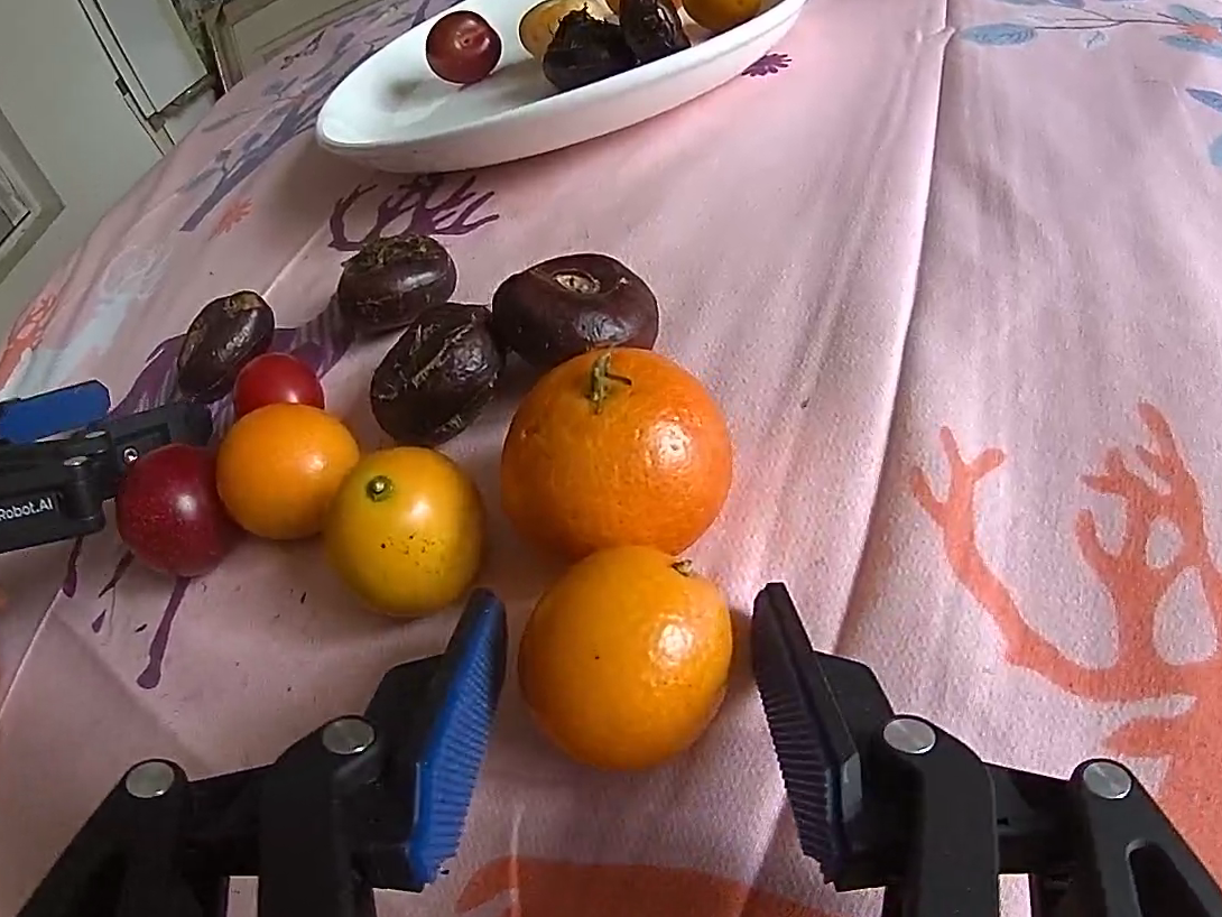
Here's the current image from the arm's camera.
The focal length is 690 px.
Prompt: If the robot collected items in top-down order as shown in the photo, which of the orange at (x=623, y=661) or the small red fruit at (x=275, y=379) would be collected later?
Response: the orange

Prompt: To push the orange at (x=623, y=661) away from the small red fruit at (x=275, y=379), should I put my hand on the left or right side of the orange at (x=623, y=661), as seen from the camera?
Response: left

Prompt: Would sliding the small red fruit at (x=275, y=379) a little rightward in the image bring it nearer to the orange at (x=623, y=661)?
Response: yes

Prompt: If you moved straight from the lens to each object at the same pace, which trip, to the orange at (x=623, y=661) or the small red fruit at (x=275, y=379), would be quicker?
Response: the orange

Prompt: Would a stick that only spans the distance from the camera to the small red fruit at (x=275, y=379) be long enough to touch the orange at (x=623, y=661) from the camera?
Response: yes

Prompt: Ranked by vertical place in the image, with rank 1 nearest the top edge, which of the orange at (x=623, y=661) or the small red fruit at (x=275, y=379) has the lower-numbered rank?
Response: the small red fruit

